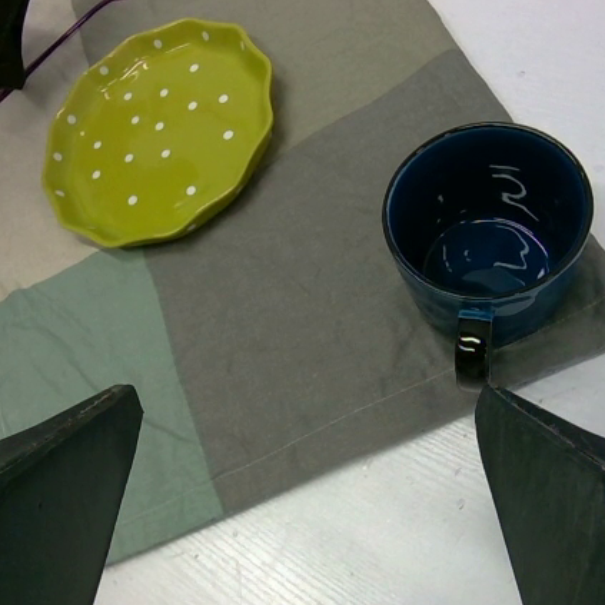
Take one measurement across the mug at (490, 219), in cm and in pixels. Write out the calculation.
True size ≈ 10.1 cm
Edges: (444, 132), (543, 319)
Size in pixels = sqrt((543 - 444)^2 + (319 - 132)^2) = 212 px
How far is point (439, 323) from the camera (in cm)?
29.4
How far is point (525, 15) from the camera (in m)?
0.37
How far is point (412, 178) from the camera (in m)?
0.27
